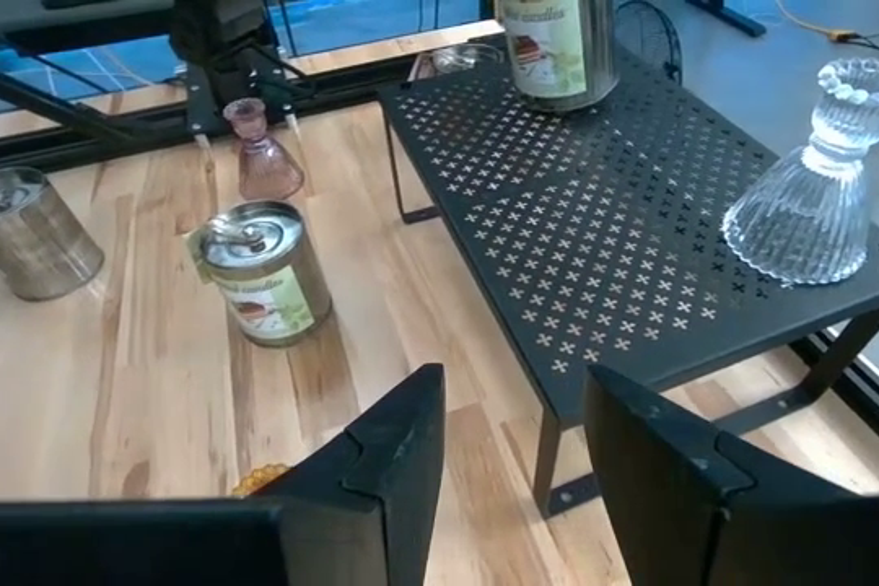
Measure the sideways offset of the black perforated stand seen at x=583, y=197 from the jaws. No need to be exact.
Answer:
6 cm right
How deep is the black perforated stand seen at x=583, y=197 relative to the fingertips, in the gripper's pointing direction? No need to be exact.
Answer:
22 cm
